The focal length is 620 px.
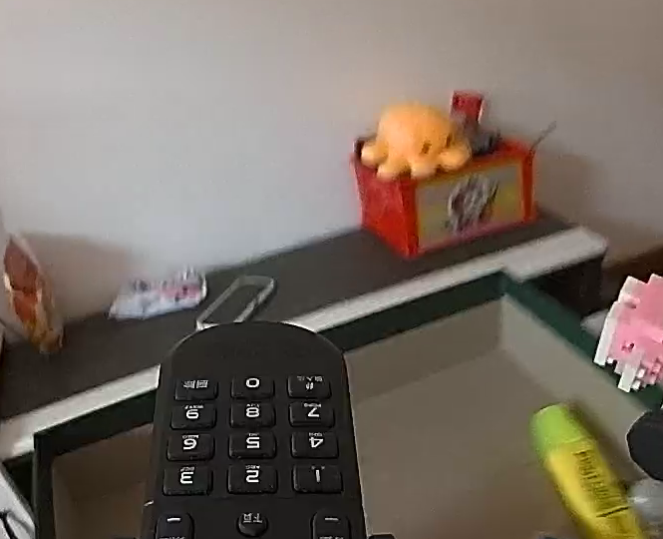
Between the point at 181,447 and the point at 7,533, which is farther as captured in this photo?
the point at 7,533

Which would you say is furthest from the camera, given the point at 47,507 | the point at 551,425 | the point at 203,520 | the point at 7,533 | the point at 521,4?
the point at 521,4

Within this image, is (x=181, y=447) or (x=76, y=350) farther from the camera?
(x=76, y=350)

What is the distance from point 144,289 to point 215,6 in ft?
1.870

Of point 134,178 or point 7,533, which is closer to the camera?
point 7,533

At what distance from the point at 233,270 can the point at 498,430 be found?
96.0 centimetres

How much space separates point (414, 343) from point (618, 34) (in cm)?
146.0

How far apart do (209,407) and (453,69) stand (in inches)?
50.93

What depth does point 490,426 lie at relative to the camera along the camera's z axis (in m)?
0.312

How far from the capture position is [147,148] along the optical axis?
1.109 meters

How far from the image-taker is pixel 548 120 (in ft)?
4.688

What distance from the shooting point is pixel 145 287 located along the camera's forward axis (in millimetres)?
1180

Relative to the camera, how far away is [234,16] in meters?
1.083

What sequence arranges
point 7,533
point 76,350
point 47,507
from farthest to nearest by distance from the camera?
1. point 76,350
2. point 7,533
3. point 47,507

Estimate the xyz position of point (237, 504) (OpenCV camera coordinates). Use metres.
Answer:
(-0.017, 0.043, 0.106)

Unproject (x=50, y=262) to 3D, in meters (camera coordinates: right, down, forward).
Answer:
(-0.541, -0.030, 1.110)

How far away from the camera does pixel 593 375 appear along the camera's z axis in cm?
28.4

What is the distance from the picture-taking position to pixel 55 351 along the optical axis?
1058 mm

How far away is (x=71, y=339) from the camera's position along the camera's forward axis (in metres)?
1.088

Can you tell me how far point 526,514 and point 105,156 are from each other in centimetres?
102.3

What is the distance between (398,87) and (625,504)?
113.1 centimetres

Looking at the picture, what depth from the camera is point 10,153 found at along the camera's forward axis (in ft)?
3.305

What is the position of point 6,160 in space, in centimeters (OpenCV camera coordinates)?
(-58.2, -22.5, 100.9)
